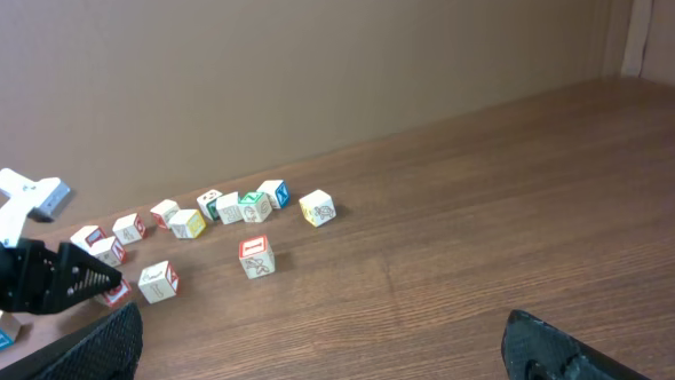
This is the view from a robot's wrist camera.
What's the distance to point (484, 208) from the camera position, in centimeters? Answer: 40.7 cm
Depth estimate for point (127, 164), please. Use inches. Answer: 23.5 in
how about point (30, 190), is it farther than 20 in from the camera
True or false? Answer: false
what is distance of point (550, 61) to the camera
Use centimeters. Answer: 61.1 cm
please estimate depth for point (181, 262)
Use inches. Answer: 17.9 in
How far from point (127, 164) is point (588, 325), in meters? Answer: 0.634 m
